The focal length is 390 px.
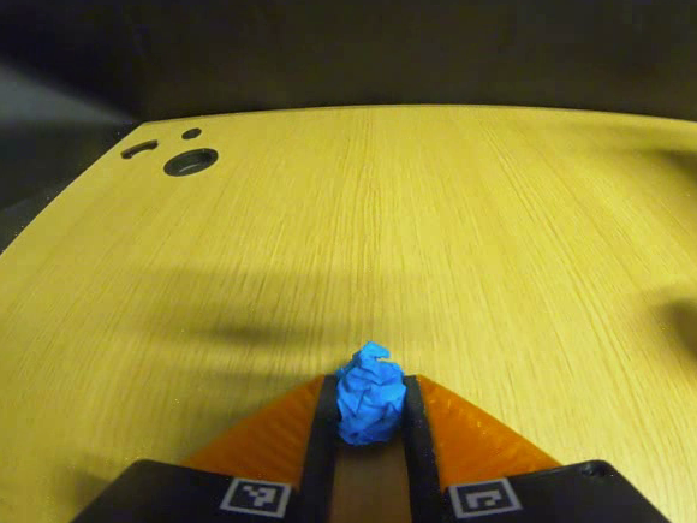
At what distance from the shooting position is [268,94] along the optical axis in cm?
37.5

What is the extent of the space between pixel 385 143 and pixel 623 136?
270 mm

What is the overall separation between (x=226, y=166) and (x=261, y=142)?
0.05 metres

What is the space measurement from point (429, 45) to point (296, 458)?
14.90 inches

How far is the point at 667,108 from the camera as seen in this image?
34.0 cm

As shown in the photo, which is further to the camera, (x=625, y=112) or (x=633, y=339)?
(x=625, y=112)

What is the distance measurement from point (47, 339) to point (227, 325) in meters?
0.12

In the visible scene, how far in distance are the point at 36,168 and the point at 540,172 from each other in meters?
0.57

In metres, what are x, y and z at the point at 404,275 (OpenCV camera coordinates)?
(0.030, 0.009, 0.207)

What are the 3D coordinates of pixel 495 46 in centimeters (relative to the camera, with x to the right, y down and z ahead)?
(14.5, -23.7, 30.2)

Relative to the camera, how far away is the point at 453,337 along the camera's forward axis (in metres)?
0.17

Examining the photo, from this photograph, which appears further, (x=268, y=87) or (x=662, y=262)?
(x=268, y=87)

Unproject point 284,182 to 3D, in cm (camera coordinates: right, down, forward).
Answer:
(-5.0, -6.9, 28.8)

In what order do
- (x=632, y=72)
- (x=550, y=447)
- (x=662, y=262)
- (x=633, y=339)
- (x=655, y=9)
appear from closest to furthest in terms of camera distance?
(x=550, y=447) → (x=633, y=339) → (x=662, y=262) → (x=655, y=9) → (x=632, y=72)

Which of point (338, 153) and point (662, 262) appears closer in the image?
point (662, 262)

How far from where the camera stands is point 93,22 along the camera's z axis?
0.26 m

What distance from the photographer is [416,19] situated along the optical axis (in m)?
0.28

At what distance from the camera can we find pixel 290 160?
0.32 m

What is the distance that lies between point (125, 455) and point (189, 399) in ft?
0.15

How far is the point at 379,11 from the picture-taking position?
278mm

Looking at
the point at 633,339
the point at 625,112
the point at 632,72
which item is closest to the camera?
the point at 633,339

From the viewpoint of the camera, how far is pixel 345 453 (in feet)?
0.43

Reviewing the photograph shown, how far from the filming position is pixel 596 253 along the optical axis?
0.676 feet
